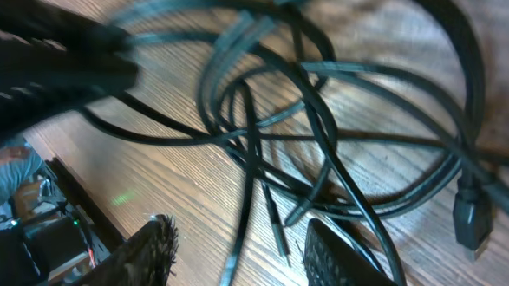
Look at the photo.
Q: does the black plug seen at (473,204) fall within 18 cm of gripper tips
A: yep
